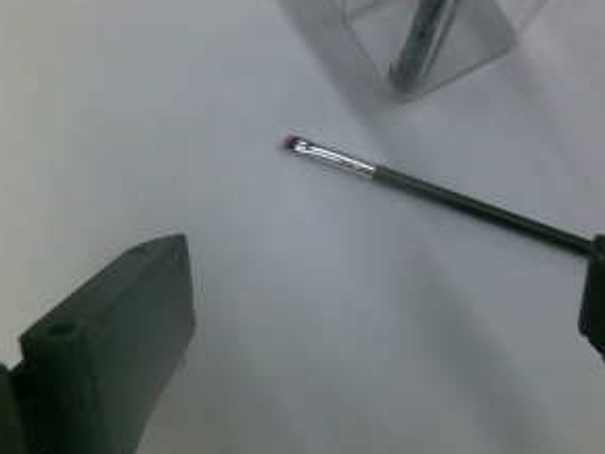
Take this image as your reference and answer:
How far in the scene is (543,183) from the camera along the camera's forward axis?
0.161 m

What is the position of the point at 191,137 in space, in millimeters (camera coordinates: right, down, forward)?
(-41, -34, 176)

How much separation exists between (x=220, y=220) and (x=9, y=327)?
0.269 feet

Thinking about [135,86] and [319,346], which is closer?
[319,346]

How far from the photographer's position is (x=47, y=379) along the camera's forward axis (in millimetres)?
64

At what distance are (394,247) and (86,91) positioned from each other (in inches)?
5.18

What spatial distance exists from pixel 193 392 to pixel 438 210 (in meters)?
0.107

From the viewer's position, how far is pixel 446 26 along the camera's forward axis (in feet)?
0.407

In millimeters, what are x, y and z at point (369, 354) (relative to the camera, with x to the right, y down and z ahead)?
(24, 44, 157)

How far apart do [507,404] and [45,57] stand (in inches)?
8.48

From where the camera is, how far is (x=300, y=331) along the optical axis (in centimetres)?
16.0

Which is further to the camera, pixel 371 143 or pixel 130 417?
pixel 371 143

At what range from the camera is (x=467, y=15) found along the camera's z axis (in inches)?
4.86

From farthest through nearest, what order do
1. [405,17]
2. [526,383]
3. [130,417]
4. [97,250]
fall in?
[97,250] > [526,383] > [405,17] > [130,417]

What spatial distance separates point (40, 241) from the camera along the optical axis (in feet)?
0.571

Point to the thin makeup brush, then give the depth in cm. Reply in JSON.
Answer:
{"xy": [428, 191], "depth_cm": 16.2}

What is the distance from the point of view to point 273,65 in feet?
0.583

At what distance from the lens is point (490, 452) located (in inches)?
5.81
